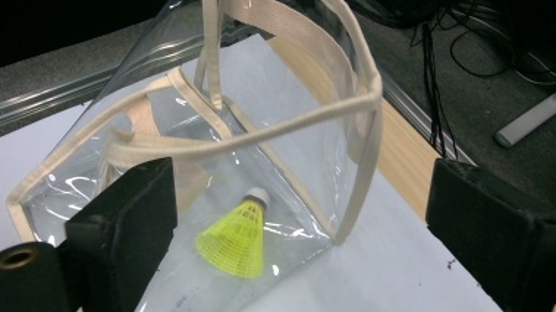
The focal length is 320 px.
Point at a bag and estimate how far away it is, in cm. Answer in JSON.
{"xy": [239, 94], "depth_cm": 39.7}
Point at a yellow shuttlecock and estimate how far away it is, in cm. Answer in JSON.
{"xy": [229, 243], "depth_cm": 29.2}
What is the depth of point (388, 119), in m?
0.428
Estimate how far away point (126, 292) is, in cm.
6.7
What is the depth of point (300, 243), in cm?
31.7
